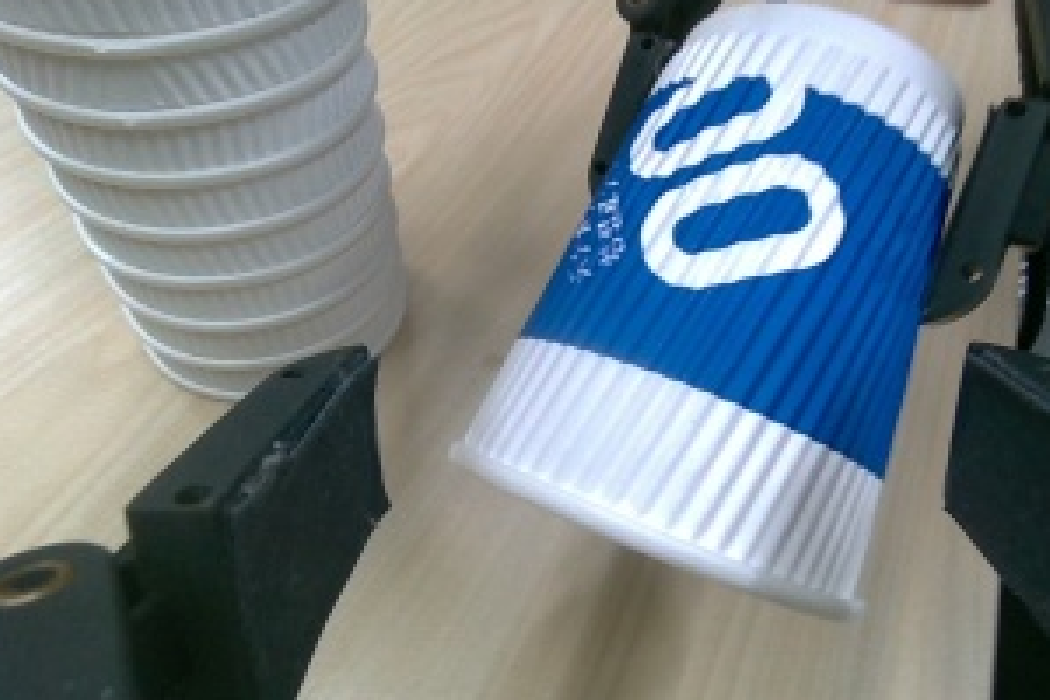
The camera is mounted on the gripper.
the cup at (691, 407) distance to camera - 4.1 inches
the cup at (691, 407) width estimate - 2.3 inches
